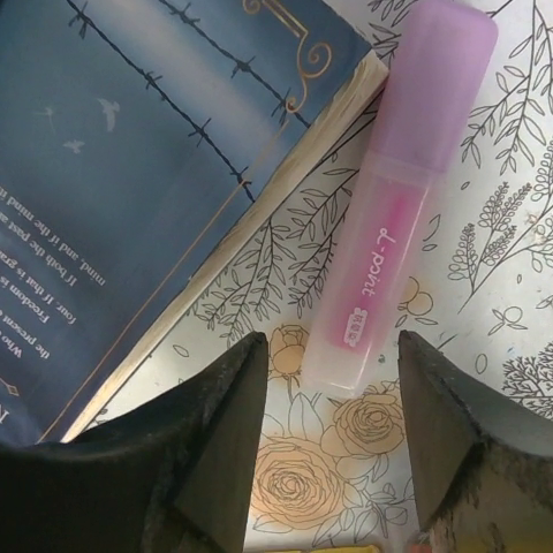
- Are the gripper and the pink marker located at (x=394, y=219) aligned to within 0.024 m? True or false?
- false
